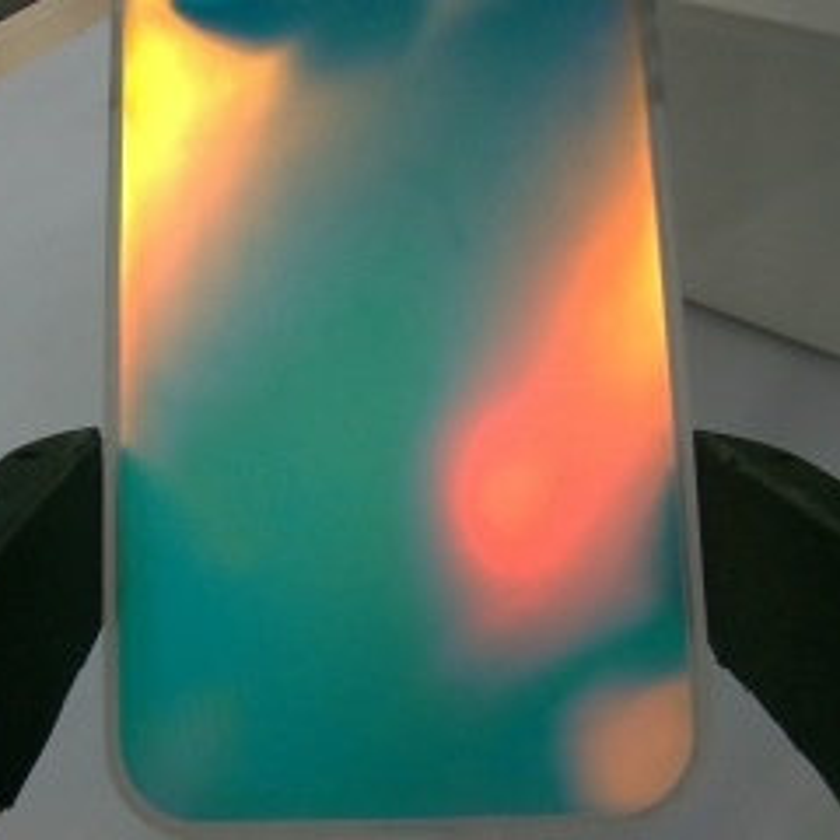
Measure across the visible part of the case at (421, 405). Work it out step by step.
Actual size ≈ 7.0 cm
Edges: (116, 412), (676, 401)
Size in the image = √((676 - 116)² + (412 - 401)²) = 560 px
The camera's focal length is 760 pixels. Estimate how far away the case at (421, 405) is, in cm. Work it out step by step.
Depth = focal length × actual size / size in the image = 760 × 7.0 / 560 = 9.5 cm
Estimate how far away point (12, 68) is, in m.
0.420
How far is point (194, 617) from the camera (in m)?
0.094
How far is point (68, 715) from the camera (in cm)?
18.8
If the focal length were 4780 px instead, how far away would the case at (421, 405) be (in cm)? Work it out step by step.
Depth = focal length × actual size / size in the image = 4780 × 7.0 / 560 = 59.8 cm
